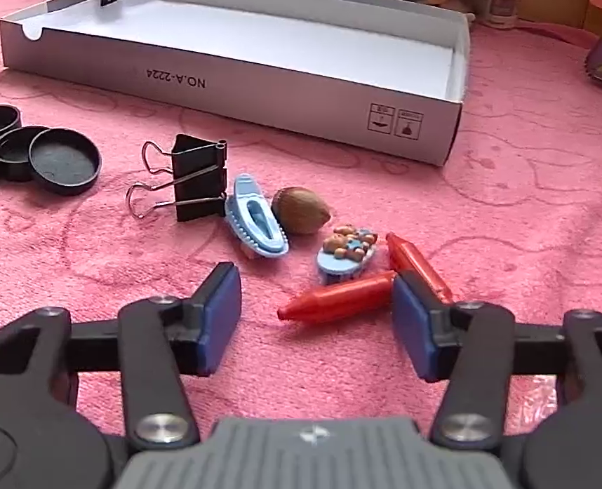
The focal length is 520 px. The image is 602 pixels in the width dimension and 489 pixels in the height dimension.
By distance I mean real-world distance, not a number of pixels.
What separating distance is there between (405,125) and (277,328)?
132mm

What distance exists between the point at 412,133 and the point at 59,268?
0.576 feet

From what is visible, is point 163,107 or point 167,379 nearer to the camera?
point 167,379

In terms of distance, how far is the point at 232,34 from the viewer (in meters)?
0.40

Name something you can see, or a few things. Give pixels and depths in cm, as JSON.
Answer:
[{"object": "red crayon", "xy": [336, 303], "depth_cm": 17.0}]

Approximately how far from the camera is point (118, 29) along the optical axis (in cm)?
38.6

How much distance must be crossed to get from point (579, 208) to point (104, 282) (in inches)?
8.77

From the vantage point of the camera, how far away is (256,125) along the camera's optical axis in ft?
0.91

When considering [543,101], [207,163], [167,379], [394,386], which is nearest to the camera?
[167,379]

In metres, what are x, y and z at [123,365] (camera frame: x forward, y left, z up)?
(0.076, 0.027, -0.019)

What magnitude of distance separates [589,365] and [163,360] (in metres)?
0.07

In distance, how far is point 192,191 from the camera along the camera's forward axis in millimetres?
204

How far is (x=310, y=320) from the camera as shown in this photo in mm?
172

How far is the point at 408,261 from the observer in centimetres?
18.6

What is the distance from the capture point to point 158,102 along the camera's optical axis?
0.29m

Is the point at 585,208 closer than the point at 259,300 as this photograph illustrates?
No

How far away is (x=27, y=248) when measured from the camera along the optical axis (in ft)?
0.61

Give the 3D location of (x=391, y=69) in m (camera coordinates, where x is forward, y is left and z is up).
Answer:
(0.368, -0.067, 0.129)
